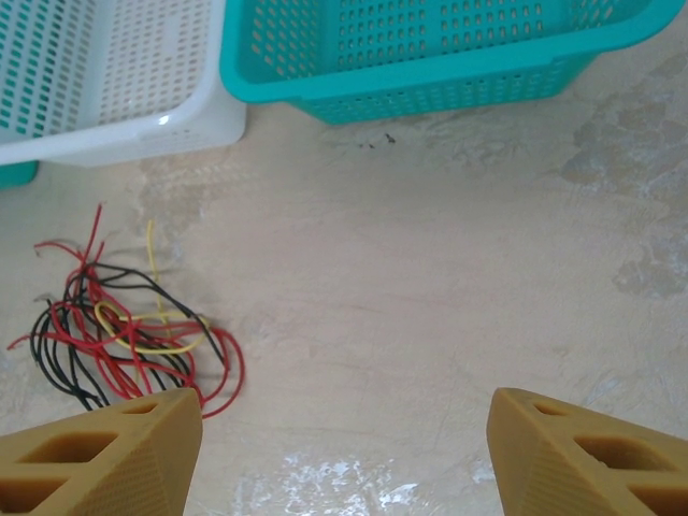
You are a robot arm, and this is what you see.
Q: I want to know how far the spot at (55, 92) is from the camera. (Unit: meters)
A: 0.426 m
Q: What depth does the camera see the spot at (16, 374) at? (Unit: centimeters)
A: 41.7 cm
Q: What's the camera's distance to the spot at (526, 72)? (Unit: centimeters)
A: 25.9 cm
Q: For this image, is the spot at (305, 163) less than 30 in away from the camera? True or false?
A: true
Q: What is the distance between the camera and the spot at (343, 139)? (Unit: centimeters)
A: 36.1 cm
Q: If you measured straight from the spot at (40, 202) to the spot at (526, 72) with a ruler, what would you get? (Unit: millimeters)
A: 489 mm
